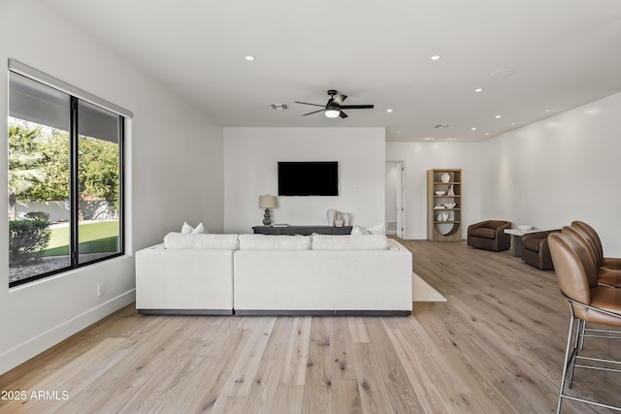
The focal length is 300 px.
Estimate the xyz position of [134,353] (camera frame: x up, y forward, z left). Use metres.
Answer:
(-1.11, 2.26, 1.34)

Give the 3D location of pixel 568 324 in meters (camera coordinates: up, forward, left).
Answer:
(-1.08, 2.74, -2.37)

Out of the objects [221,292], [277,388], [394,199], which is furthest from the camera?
[394,199]

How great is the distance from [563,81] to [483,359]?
3788mm

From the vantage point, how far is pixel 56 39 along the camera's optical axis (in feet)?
8.02

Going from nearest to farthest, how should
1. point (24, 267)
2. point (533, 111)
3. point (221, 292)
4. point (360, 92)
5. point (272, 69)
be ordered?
point (24, 267) → point (221, 292) → point (272, 69) → point (360, 92) → point (533, 111)

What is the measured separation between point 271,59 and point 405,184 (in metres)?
5.79

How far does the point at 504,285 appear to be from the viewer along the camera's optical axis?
400 centimetres

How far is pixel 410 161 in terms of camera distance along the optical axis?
8.08 metres

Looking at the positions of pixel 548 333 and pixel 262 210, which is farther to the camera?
pixel 262 210

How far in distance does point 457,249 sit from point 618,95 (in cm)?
371

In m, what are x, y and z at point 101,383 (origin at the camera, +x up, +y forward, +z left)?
(-1.12, 1.89, 1.33)

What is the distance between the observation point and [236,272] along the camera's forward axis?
115 inches

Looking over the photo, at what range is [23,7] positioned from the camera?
7.14ft

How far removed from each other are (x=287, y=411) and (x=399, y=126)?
578 cm

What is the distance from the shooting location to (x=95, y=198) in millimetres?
2938

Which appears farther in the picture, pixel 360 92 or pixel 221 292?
pixel 360 92

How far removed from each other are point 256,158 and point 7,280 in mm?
4772

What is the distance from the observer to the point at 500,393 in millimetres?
1776

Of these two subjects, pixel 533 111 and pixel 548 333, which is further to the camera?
pixel 533 111

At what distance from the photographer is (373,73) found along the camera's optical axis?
3.59 metres

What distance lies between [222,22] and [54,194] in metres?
2.03

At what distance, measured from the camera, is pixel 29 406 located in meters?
1.68
